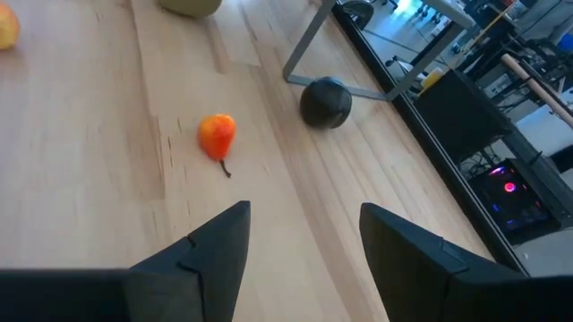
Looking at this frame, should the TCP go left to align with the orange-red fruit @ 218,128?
Yes
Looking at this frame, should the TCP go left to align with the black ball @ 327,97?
No
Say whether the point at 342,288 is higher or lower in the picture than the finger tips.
Lower
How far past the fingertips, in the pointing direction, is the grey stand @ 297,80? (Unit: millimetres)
~282 millimetres
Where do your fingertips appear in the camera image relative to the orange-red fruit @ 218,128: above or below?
Below
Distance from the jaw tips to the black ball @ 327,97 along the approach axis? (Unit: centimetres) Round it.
~21 centimetres
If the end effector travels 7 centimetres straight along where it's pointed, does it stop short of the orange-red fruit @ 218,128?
Yes
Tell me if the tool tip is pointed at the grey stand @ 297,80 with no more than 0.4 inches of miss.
No
